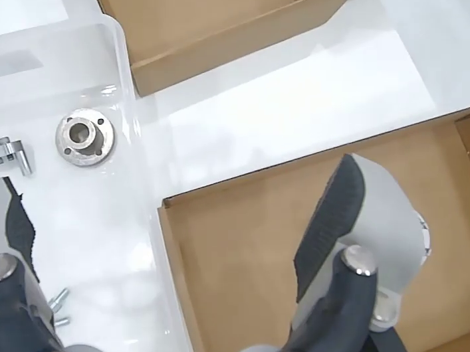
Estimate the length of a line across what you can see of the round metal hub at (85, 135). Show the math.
Physical size ≈ 5.4 cm
Edge pixels: (85, 109), (85, 165)
Apparent size = 165 - 109 = 56 px
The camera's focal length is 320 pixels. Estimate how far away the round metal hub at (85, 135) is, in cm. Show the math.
Distance = focal length · physical size / apparent size = 320 · 5.4 / 56 = 30.9 cm
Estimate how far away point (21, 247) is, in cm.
9.3
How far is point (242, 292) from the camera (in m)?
0.289
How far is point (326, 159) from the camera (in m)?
0.305
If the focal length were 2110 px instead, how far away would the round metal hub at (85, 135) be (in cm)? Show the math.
Distance = focal length · physical size / apparent size = 2110 · 5.4 / 56 = 203.5 cm
